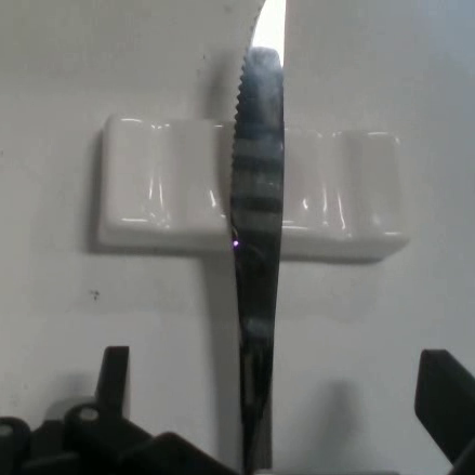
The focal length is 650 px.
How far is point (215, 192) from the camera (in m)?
0.22
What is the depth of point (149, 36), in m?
0.25
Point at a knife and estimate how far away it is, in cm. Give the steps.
Position in the image: (259, 227)
Edges: (235, 260), (279, 262)
Apparent size = √((279 − 235)² + (262 − 260)²) = 44 px
True size ≈ 1.5 cm
Distance from the camera = focal length × true size / apparent size = 650 × 1.5 / 44 = 22.2 cm
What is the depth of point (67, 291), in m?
0.23
